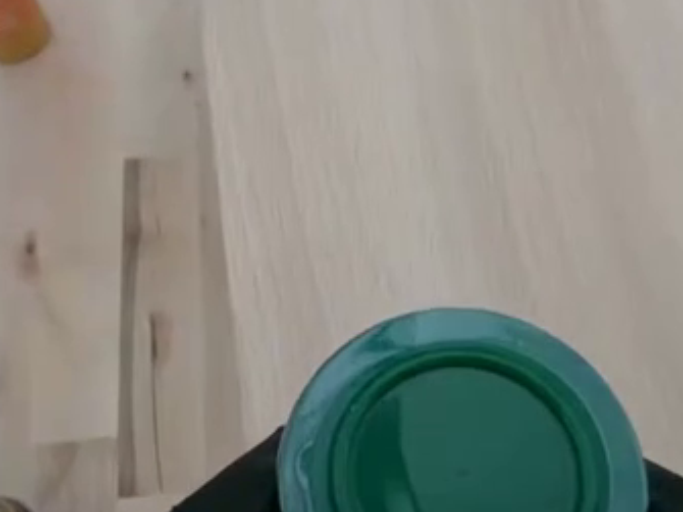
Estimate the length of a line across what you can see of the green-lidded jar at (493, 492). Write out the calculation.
Physical size: about 4.4 cm
Edge pixels: (280, 492), (645, 492)
Size in the image = 645 - 280 = 365 px
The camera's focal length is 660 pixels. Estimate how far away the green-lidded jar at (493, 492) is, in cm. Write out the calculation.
Depth = focal length * physical size / size in the image = 660 * 4.4 / 365 = 8.0 cm
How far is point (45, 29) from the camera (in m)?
0.408
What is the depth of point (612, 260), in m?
0.212
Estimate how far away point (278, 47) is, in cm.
23.5
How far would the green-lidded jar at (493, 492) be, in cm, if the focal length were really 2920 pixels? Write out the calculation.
Depth = focal length * physical size / size in the image = 2920 * 4.4 / 365 = 35.2 cm
